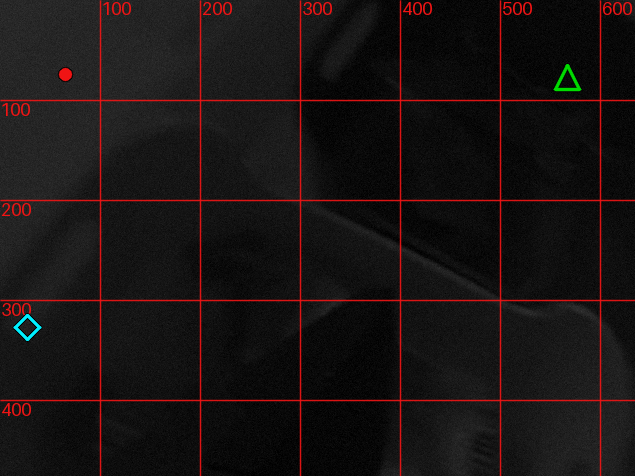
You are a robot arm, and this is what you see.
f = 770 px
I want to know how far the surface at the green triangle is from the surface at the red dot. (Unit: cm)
About 17.9 cm

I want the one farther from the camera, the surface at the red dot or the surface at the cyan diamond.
The surface at the red dot

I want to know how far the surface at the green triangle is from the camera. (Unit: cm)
About 26.9 cm

